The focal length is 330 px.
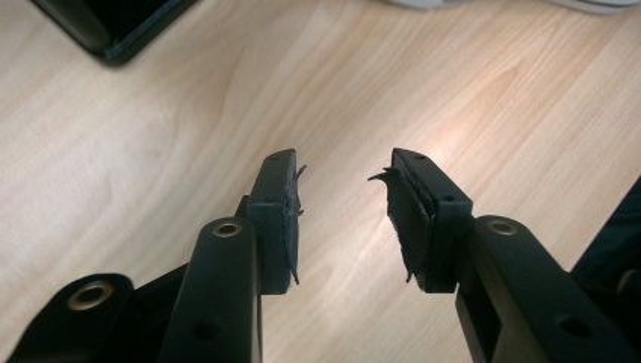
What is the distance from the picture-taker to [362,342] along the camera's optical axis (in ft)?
0.652

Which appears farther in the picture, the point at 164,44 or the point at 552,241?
the point at 552,241

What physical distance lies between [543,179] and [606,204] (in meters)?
0.053

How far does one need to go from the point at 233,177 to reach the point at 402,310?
133 millimetres

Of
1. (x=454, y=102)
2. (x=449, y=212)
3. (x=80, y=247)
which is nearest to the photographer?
(x=449, y=212)

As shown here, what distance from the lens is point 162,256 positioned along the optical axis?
0.187 meters

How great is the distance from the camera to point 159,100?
195 millimetres

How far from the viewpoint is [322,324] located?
19.6 centimetres

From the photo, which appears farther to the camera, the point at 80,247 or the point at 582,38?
the point at 582,38

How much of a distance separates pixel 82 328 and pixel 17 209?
180mm

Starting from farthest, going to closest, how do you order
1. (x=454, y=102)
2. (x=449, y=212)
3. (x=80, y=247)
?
(x=454, y=102), (x=80, y=247), (x=449, y=212)

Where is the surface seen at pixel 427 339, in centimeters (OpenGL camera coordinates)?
(6.6, -9.9, -20.4)

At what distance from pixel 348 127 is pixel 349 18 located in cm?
7.4

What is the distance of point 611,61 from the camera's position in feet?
0.799

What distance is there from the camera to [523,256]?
0.218 ft

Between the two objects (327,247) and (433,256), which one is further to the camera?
(327,247)

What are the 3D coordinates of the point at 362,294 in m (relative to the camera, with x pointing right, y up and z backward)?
(0.025, -0.069, -0.201)

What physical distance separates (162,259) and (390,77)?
18.0 centimetres

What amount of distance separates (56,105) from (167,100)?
0.198ft

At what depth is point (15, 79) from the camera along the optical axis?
0.607 ft

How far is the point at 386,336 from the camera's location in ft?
0.659

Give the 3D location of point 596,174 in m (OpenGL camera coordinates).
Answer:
(0.197, 0.005, -0.233)

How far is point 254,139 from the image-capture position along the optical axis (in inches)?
7.92
